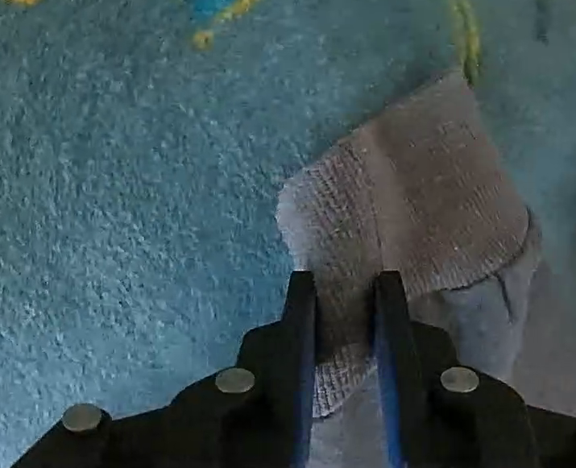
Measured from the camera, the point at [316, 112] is 13.7 cm away.
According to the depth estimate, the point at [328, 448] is 13.3 cm from the camera.
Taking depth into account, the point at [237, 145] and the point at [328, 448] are 8.9 cm apart.
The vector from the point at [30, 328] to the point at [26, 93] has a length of 6.2 cm.
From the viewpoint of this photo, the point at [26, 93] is 10.8 cm away.
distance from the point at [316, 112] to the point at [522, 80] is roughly 8.5 cm
